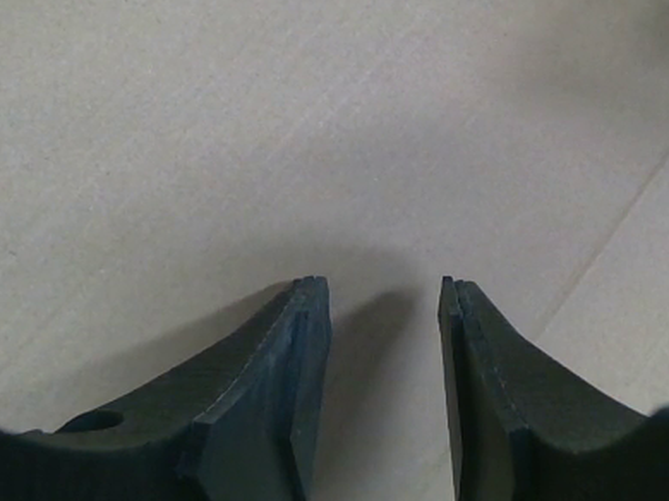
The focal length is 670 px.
Between pixel <270, 42> and pixel <556, 395>, the one more in the foreground is pixel <556, 395>.
From the viewpoint of this photo, pixel <654, 338> is 184 millimetres away.
Of pixel <599, 414> and pixel <470, 481>, the lower depth value goes to pixel <599, 414>.
The distance between the lens and pixel <391, 491> is 163 millimetres.
From pixel <556, 395> to pixel <391, 491> it is 92 millimetres.
